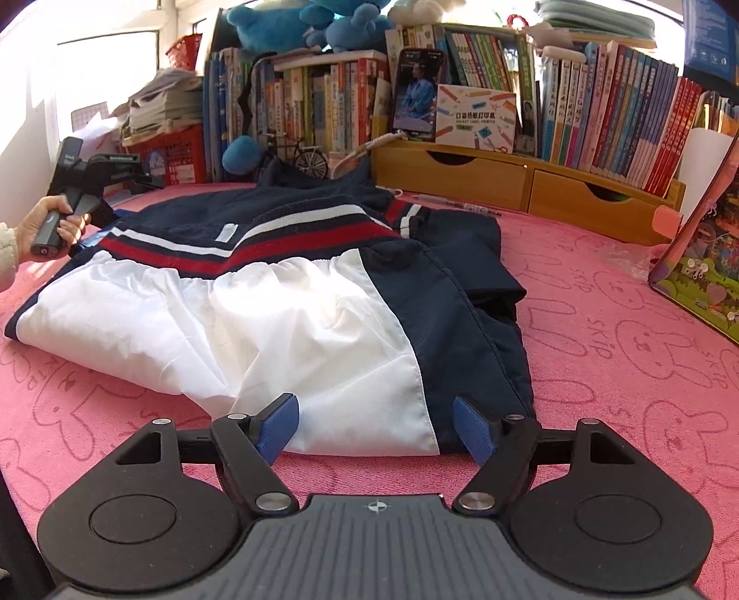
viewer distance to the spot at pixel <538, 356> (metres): 0.217
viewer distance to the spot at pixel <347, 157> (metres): 0.502
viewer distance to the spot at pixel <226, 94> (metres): 0.513
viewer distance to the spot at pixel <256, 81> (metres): 0.504
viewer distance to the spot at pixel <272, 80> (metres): 0.506
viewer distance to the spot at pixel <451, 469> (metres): 0.149
